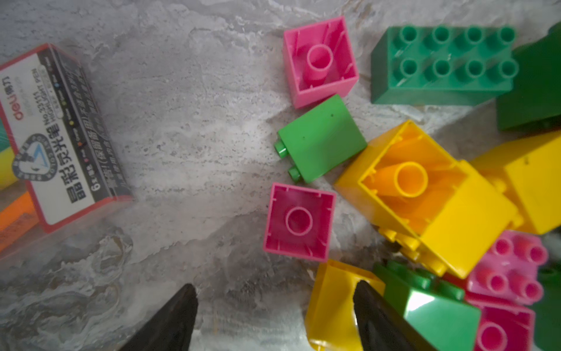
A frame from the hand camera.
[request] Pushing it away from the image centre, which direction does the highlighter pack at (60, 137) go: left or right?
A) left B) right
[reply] A) left
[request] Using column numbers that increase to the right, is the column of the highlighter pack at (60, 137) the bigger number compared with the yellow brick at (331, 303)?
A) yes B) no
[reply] B) no
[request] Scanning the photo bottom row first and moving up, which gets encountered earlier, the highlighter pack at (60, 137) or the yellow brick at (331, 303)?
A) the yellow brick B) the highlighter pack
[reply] A) the yellow brick
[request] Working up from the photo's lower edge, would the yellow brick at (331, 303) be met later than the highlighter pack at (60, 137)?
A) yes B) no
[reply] B) no
